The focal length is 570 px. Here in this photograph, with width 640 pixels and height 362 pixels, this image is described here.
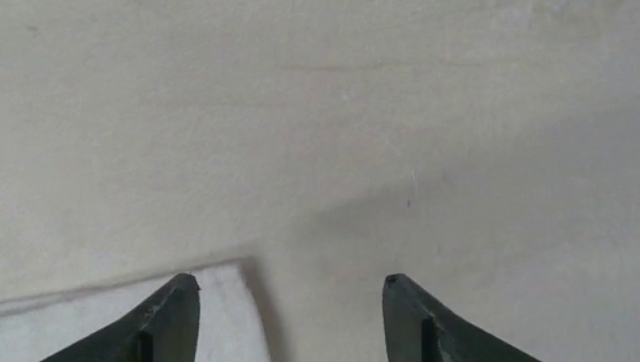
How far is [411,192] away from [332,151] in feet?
0.107

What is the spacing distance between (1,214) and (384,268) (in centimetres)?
15.2

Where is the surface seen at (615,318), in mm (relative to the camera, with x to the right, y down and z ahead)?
(106, 49, 202)

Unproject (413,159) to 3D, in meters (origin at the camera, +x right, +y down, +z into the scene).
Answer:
(0.034, -0.007, 0.210)

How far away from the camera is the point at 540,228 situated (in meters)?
0.206

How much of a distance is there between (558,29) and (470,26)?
0.031 m

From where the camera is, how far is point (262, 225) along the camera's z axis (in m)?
0.212

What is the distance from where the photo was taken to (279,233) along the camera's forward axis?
0.211 m

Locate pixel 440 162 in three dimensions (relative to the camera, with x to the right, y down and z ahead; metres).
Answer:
(0.044, -0.007, 0.209)

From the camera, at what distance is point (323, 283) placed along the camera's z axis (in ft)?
0.686

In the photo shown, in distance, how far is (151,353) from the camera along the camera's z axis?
97 mm

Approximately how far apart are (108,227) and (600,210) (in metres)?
0.183

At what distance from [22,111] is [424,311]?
0.183 m

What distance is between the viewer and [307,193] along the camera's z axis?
0.211 meters

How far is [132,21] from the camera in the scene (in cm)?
22.0

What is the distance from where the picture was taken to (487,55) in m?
0.211

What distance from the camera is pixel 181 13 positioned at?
0.219m

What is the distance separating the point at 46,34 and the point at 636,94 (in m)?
0.221
